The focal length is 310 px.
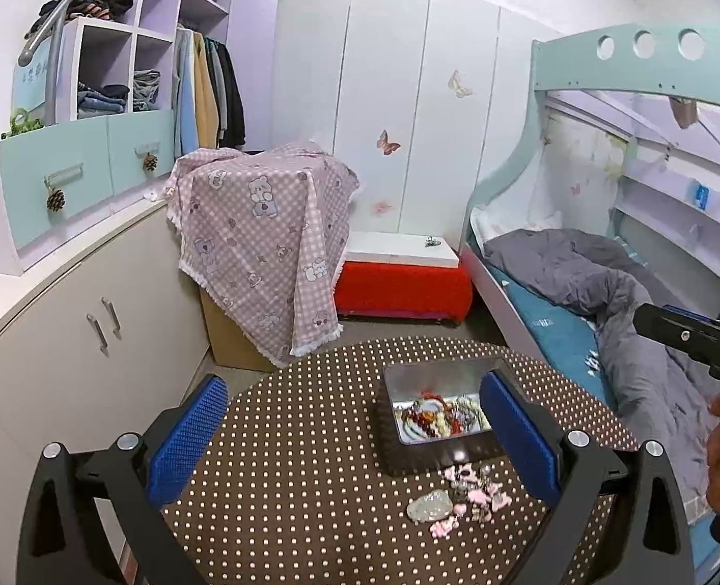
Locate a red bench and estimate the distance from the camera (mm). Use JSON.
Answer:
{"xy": [404, 282], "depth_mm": 1481}

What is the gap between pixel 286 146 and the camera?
1363mm

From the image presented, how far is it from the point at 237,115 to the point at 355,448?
1.428 meters

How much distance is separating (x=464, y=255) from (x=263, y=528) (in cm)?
166.7

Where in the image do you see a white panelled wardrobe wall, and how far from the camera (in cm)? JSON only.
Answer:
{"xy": [404, 99], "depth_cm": 135.1}

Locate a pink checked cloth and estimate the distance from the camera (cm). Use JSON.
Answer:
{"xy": [261, 242], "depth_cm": 94.9}

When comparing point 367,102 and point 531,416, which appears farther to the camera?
point 367,102

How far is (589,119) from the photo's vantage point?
51.08 inches

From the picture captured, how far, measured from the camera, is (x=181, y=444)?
7.3 cm

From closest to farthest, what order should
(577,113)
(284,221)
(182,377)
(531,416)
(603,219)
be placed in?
(531,416) < (284,221) < (182,377) < (577,113) < (603,219)

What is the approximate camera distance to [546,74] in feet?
3.594

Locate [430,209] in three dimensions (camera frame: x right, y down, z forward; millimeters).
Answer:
(385, -453, 1656)

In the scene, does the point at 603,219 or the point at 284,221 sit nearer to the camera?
the point at 284,221

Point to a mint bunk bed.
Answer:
(607, 53)

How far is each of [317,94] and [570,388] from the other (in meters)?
1.560

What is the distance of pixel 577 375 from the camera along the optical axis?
2.540 feet

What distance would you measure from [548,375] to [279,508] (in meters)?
0.384

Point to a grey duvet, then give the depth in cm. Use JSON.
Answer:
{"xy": [582, 267], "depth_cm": 111.5}

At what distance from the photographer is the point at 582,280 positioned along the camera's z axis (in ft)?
3.389

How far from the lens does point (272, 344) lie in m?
1.103

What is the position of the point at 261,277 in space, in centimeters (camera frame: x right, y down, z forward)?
(-32.2, -5.0, 99.7)

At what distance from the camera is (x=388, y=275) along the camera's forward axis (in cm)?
146.0

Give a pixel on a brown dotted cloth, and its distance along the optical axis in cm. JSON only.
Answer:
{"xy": [292, 481], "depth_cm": 24.8}
